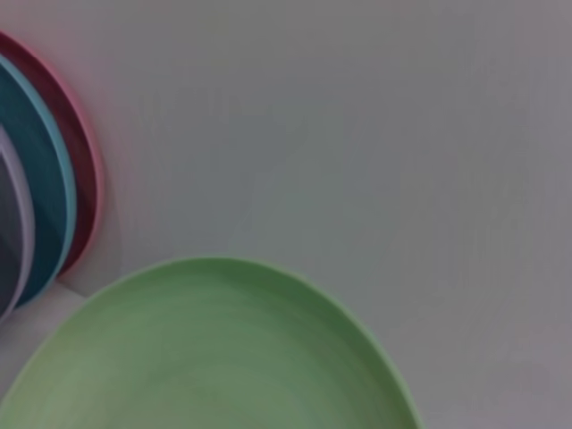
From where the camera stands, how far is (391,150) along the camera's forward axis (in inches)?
12.08

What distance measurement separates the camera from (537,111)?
0.891ft

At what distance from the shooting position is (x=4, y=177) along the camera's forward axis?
0.310 metres

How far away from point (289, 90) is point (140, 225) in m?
0.154

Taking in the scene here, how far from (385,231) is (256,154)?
0.092 m

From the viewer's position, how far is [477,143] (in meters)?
0.290

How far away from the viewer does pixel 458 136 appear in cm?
29.1

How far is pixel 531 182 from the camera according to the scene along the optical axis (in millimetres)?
289

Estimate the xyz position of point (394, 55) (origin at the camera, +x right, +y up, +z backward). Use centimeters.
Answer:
(5.4, 8.4, -28.6)

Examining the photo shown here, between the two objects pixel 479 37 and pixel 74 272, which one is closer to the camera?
pixel 479 37

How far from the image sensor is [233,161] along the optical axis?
342 mm

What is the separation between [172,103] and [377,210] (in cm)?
14.3

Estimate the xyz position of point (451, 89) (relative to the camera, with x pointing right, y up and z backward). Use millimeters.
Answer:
(83, 65, -282)

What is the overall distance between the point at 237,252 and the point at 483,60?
0.645 feet

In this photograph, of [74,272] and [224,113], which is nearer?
[224,113]

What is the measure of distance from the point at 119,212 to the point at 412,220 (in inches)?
8.14

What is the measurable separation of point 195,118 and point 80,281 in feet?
0.606

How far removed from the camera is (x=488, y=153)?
0.289 meters

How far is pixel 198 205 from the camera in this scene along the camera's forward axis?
0.365 metres

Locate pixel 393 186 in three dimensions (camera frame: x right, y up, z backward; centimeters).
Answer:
(5.9, 1.7, -31.5)

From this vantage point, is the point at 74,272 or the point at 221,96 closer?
the point at 221,96
